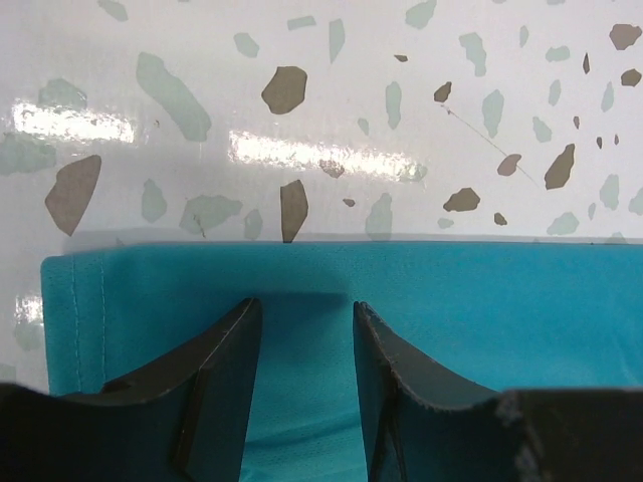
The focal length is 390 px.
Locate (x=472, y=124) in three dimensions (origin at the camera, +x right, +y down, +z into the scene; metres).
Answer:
(0.063, -0.052, 0.170)

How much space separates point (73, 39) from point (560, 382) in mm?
265

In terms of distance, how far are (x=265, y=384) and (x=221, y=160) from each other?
91 millimetres

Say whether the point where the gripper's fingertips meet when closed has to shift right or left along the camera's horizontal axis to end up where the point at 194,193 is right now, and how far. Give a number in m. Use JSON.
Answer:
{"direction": "left", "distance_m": 0.039}

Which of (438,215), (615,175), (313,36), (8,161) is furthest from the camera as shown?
(615,175)

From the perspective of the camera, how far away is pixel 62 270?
128 mm

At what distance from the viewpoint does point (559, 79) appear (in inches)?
7.10

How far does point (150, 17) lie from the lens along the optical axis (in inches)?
4.90

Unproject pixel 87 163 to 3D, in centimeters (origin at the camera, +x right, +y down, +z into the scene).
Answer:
(-7.8, -2.6, 12.6)

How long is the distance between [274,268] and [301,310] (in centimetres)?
2.2

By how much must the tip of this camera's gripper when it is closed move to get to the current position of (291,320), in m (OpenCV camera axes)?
(-0.007, 0.007, 0.011)

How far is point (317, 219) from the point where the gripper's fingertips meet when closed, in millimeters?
35

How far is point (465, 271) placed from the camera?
0.595ft

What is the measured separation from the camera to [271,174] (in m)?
0.146

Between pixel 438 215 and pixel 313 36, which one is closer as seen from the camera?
pixel 313 36

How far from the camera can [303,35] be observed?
0.140 metres

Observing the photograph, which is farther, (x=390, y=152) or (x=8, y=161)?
(x=390, y=152)

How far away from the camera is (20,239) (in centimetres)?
12.4

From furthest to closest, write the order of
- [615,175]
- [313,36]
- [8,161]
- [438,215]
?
[615,175]
[438,215]
[313,36]
[8,161]

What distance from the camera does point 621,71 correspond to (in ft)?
0.628

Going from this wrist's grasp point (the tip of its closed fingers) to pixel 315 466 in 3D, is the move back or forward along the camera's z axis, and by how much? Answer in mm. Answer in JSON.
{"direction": "forward", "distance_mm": 24}

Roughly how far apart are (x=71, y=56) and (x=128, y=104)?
0.020m

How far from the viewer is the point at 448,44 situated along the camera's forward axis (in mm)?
159

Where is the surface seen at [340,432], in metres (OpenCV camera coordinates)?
(0.005, 0.084, 0.173)

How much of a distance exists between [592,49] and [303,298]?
0.178m

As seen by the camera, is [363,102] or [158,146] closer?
[158,146]

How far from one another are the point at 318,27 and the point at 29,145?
10.4cm
